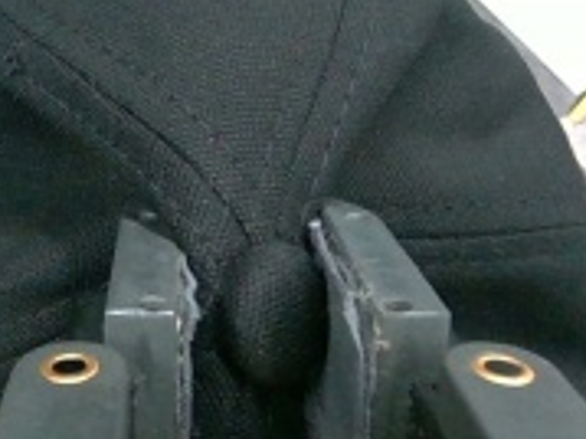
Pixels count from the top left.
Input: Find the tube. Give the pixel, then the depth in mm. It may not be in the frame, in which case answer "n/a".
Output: n/a
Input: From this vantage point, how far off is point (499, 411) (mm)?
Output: 68
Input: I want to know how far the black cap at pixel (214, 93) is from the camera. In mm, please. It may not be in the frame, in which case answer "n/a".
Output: 108
